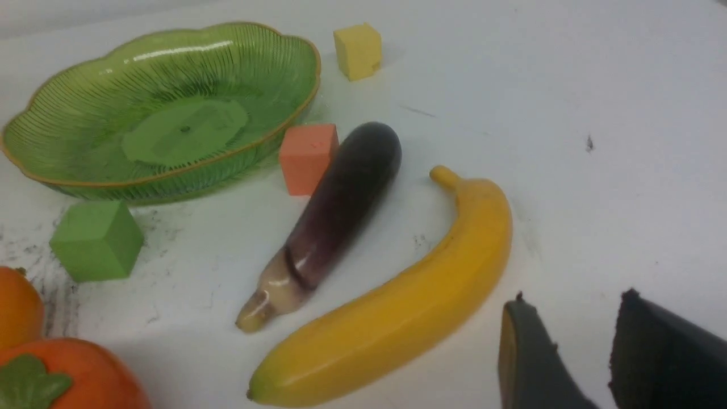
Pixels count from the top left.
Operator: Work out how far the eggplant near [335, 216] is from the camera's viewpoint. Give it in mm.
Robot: About 301 mm.
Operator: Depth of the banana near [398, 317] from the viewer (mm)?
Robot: 241 mm or so.
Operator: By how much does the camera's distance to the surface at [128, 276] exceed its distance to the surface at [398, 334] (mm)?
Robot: Looks like 92 mm.
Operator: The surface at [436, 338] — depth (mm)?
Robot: Estimated at 251 mm.
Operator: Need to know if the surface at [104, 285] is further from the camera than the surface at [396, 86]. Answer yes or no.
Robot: no
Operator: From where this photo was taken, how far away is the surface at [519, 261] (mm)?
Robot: 304 mm or so.
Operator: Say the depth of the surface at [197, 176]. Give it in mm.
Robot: I'd say 348 mm.
